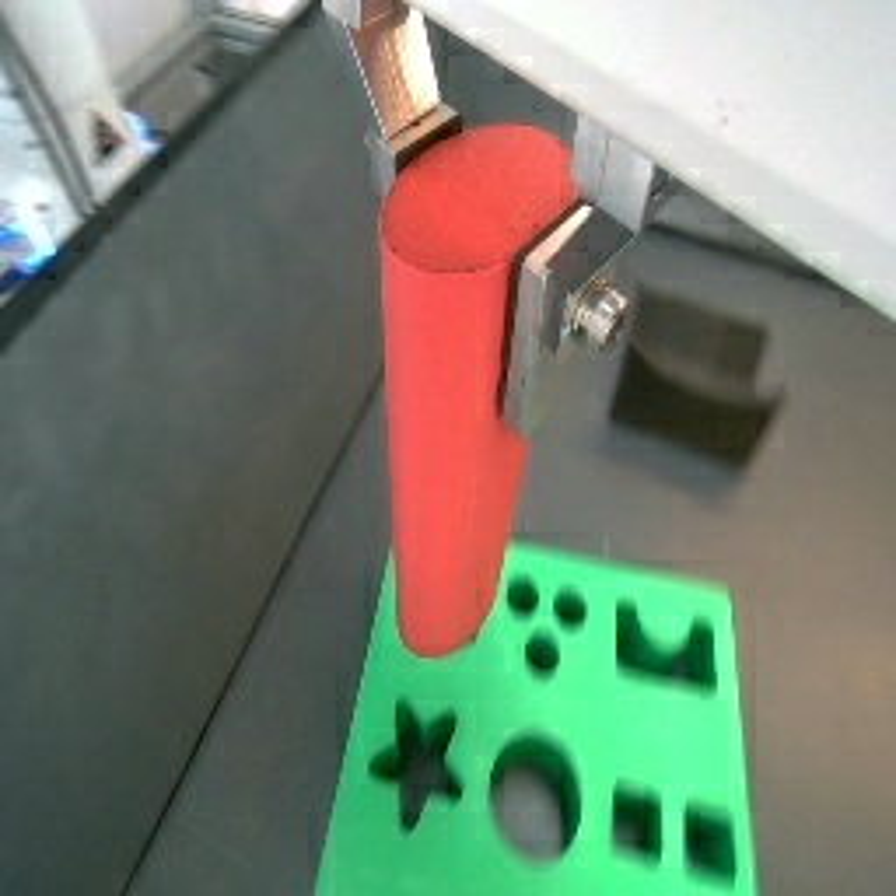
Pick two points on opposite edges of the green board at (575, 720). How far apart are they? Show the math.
Real size ≈ 23.1 cm
Edge pixels: (355, 720), (740, 720)
Apparent size = 740 - 355 = 385 px
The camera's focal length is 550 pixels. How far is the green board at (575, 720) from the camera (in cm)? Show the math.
Depth = focal length * real size / apparent size = 550 * 23.1 / 385 = 33.0 cm
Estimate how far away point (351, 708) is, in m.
0.384
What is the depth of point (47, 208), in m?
0.518
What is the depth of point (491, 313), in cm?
12.9
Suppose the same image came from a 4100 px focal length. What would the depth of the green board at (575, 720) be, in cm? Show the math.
Depth = focal length * real size / apparent size = 4100 * 23.1 / 385 = 246.0 cm
